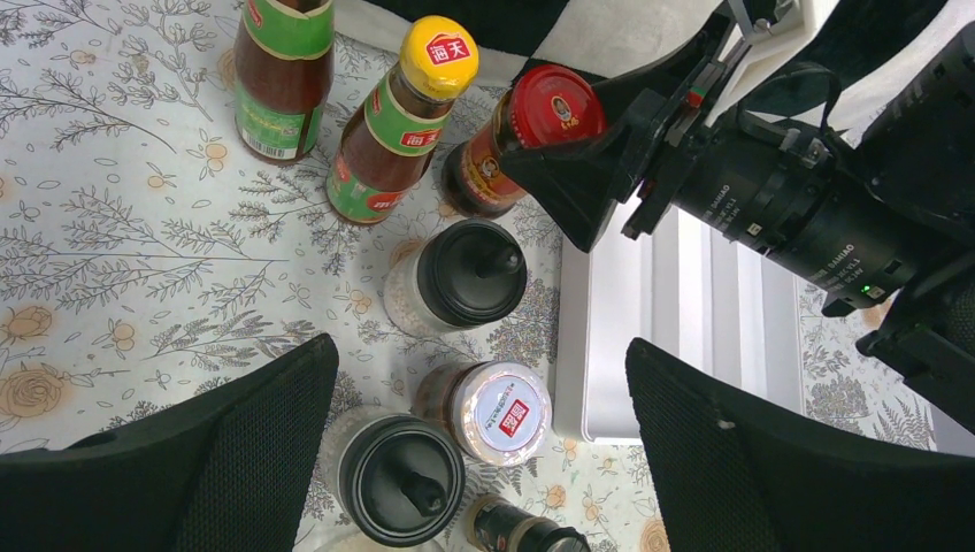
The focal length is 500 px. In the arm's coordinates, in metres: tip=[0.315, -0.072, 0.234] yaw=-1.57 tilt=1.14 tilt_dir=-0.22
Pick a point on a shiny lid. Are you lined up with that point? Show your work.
Shiny lid: pixel (438, 52)
Going straight down, the gripper lands at: (347, 369)
Gap right in the image ≈ -0.005 m, after correcting for the viewing angle (in raw pixels, the point is right of the landing spot)
Gap up in the image ≈ 0.122 m
Image right, in the arm's axes = (cos(yaw), sin(yaw)) = (cos(-1.57), sin(-1.57)) = (0.001, -1.000)
Image up, in the arm's axes = (-sin(yaw), cos(yaw)) = (1.000, 0.001)
Move = gap right * image right + gap up * image up = -0.005 * (0.001, -1.000) + 0.122 * (1.000, 0.001) = (0.122, 0.005) m
New position = tip + move = (0.315, -0.072) + (0.122, 0.005) = (0.437, -0.067) m
Distance to move = sqrt(0.122^2 + 0.005^2) = 0.122 m
Lined up (within 0.02 m)? 0.122 >= 0.02, so no
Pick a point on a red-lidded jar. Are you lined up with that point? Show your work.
Red-lidded jar: pixel (550, 109)
Going straight down, the gripper lands at: (347, 369)
Gap right in the image ≈ 0.082 m
Gap up in the image ≈ 0.148 m
Image right, in the arm's axes = (cos(yaw), sin(yaw)) = (cos(-1.57), sin(-1.57)) = (0.001, -1.000)
Image up, in the arm's axes = (-sin(yaw), cos(yaw)) = (1.000, 0.001)
Move = gap right * image right + gap up * image up = 0.082 * (0.001, -1.000) + 0.148 * (1.000, 0.001) = (0.148, -0.082) m
New position = tip + move = (0.315, -0.072) + (0.148, -0.082) = (0.463, -0.154) m
Distance to move = sqrt(0.148^2 + (-0.082)^2) = 0.169 m
Lined up (within 0.02 m)? 0.169 >= 0.02, so no
